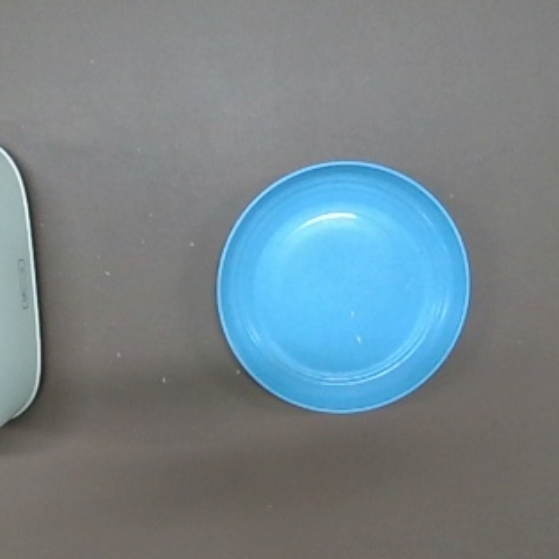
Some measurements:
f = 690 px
1. For the plate at (343, 268), is its width over 29 cm? (yes/no)
no
